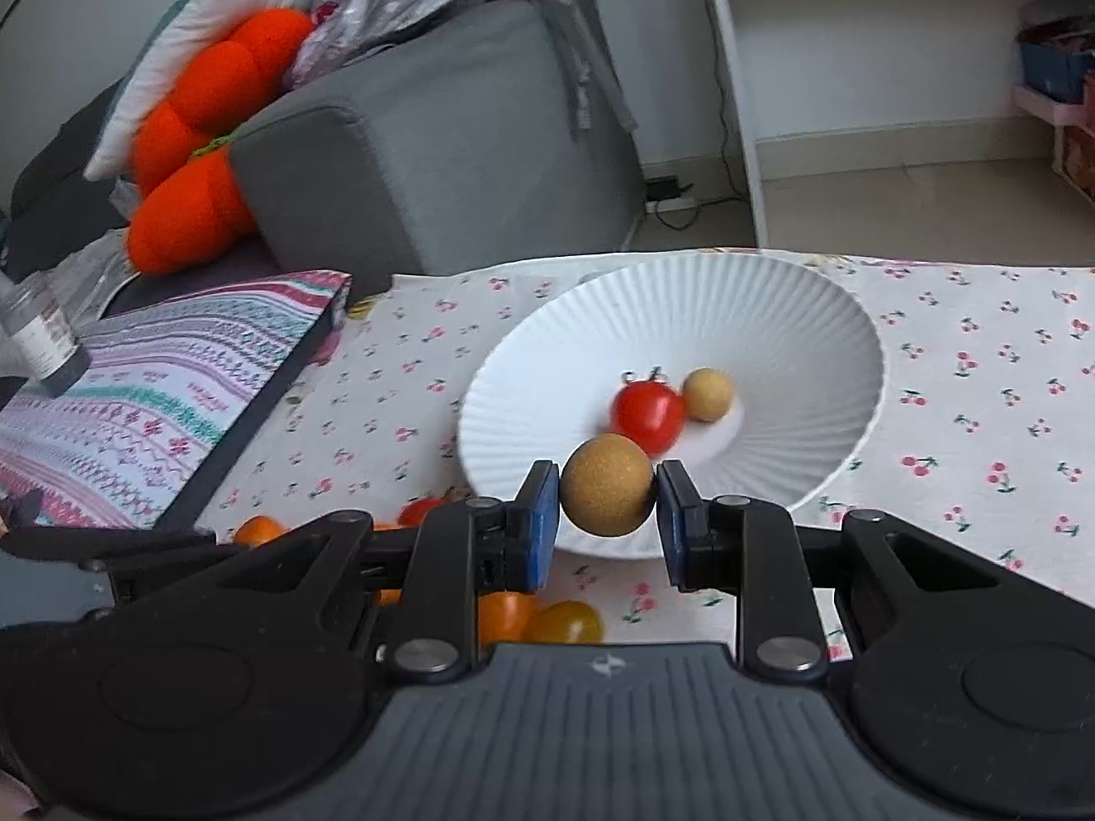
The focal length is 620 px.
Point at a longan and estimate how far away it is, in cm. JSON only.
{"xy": [707, 394], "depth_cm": 30.3}
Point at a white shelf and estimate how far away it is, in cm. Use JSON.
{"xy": [966, 18], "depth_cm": 100.9}
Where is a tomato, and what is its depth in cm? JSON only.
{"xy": [647, 416], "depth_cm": 29.3}
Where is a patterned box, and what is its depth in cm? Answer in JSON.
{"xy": [141, 382], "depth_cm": 40.4}
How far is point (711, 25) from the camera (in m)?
1.09
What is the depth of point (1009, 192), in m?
1.05
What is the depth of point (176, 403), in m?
0.39
